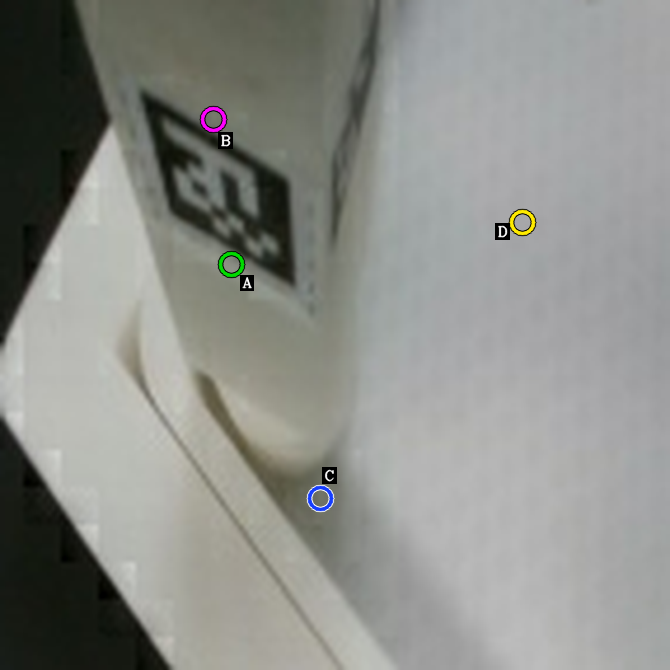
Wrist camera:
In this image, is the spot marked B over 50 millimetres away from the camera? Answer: Yes.
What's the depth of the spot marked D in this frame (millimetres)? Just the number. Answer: 192
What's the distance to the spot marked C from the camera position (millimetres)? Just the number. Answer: 184
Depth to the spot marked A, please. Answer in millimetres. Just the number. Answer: 117
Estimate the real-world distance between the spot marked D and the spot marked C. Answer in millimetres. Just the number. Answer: 66
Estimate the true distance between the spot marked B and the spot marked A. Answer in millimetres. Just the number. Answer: 28
